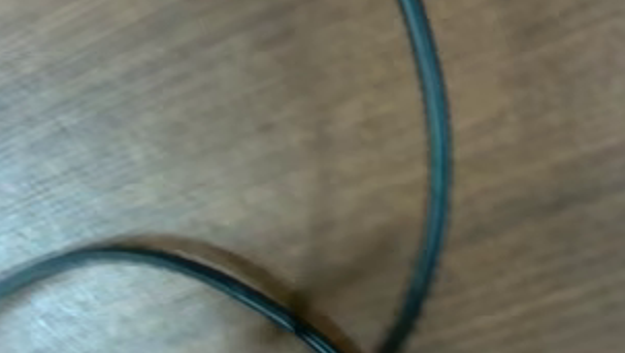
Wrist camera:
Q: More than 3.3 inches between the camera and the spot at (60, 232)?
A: yes
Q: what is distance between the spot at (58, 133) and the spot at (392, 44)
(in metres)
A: 0.074 metres
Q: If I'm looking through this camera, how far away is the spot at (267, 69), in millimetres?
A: 134 millimetres
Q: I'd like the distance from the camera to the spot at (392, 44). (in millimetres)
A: 130 millimetres
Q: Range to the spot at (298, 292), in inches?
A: 5.3 inches
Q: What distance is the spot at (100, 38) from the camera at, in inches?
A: 5.5 inches
